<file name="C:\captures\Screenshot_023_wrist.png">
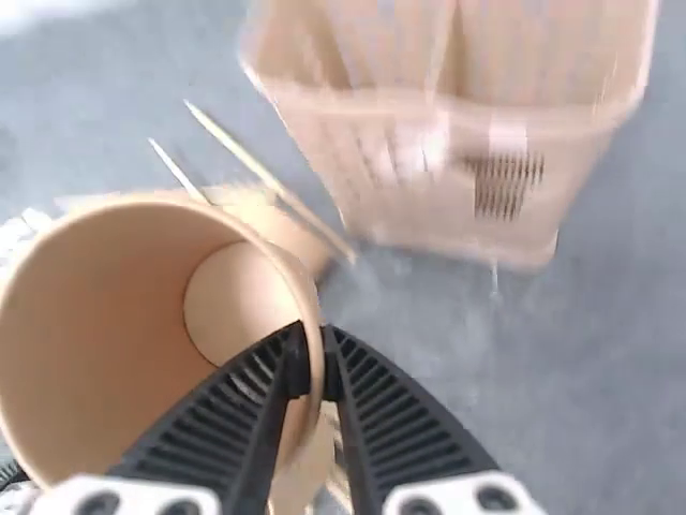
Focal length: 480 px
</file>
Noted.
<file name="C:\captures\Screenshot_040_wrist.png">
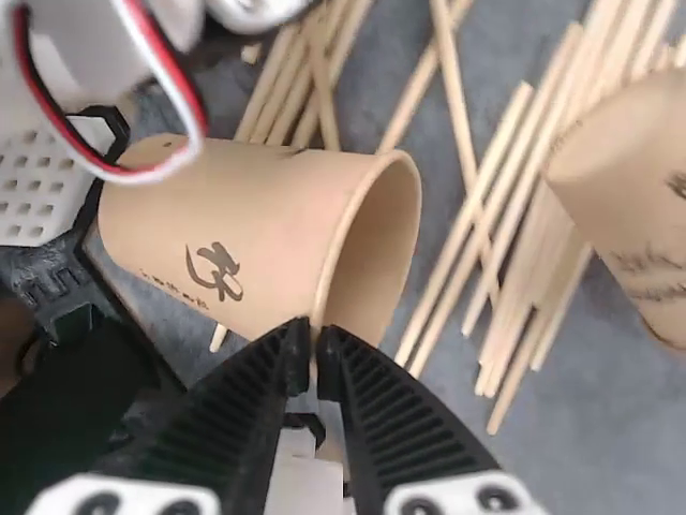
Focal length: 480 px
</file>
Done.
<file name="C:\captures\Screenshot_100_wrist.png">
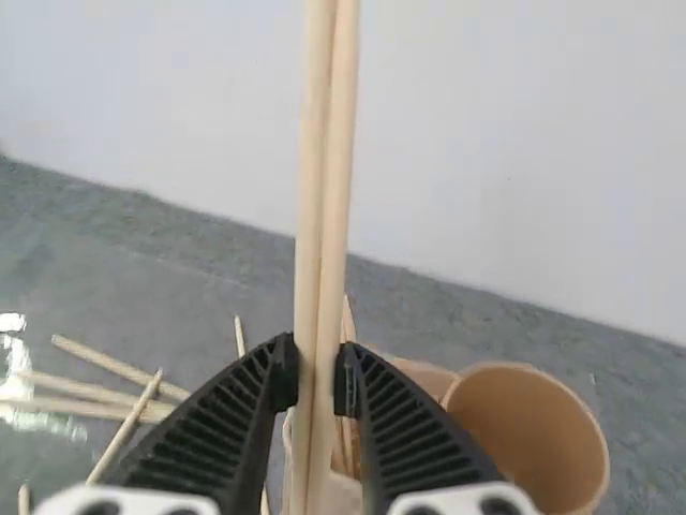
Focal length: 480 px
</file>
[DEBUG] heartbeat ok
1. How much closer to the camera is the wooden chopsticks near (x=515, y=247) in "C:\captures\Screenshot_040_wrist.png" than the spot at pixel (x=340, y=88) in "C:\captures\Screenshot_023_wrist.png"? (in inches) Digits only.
2.4
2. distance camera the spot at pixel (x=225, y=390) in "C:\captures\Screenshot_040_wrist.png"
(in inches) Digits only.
4.0
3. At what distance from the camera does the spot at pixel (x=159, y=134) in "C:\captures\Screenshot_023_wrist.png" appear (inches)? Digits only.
16.5
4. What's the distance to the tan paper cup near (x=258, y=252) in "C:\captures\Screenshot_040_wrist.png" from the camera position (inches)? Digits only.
5.5
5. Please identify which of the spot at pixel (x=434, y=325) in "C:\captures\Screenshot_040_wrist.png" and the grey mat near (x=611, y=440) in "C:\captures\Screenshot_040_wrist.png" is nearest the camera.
spot at pixel (x=434, y=325) in "C:\captures\Screenshot_040_wrist.png"
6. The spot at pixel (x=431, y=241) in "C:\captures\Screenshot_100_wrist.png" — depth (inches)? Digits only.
21.4
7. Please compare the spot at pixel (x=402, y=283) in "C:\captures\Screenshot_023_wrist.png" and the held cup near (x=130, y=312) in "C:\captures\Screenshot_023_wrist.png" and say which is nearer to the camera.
held cup near (x=130, y=312) in "C:\captures\Screenshot_023_wrist.png"
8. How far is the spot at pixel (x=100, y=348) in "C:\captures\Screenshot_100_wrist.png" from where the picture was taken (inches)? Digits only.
16.7
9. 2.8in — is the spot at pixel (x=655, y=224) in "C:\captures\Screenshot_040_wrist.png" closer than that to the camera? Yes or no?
no
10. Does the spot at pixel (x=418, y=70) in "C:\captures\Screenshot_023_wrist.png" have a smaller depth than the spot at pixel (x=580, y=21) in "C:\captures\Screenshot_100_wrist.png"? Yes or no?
yes
